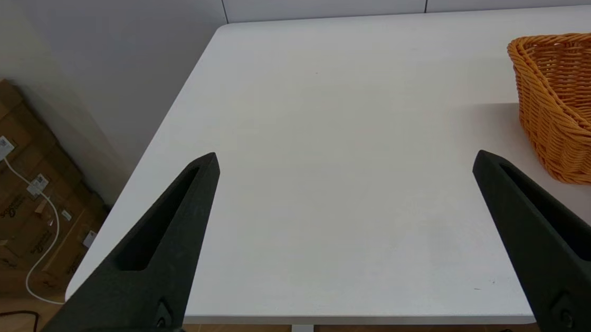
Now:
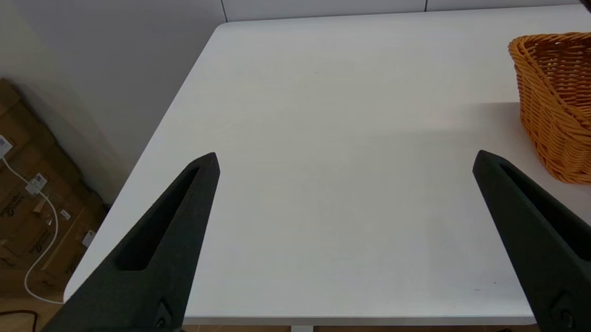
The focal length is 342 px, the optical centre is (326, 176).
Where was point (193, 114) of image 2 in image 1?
[194, 115]
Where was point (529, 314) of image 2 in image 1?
[529, 314]
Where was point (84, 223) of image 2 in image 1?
[85, 223]
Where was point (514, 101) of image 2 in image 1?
[513, 102]
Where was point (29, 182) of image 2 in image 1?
[31, 182]
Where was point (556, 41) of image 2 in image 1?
[555, 42]
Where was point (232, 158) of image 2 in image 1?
[232, 160]
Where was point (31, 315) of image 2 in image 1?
[32, 316]
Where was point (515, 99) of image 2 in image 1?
[514, 100]
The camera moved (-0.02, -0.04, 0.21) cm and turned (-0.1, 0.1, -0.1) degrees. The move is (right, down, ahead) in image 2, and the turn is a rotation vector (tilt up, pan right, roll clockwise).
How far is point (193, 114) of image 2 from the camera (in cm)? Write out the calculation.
Match in image 1: (194, 115)
Lens distortion: small
Without the rotation = (194, 115) rotated by (0.1, -0.1, 0.1) degrees = (193, 114)
Shift in x = 193 - 193 = 0 px, too small to triangulate
Depth by eye: about 47.1 cm
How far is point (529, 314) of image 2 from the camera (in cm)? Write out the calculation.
Match in image 1: (529, 314)
Lens distortion: small
Without the rotation = (529, 314) rotated by (0.1, -0.1, 0.1) degrees = (528, 314)
Shift in x = 528 - 529 = -1 px, too small to triangulate
Depth by eye: about 26.5 cm
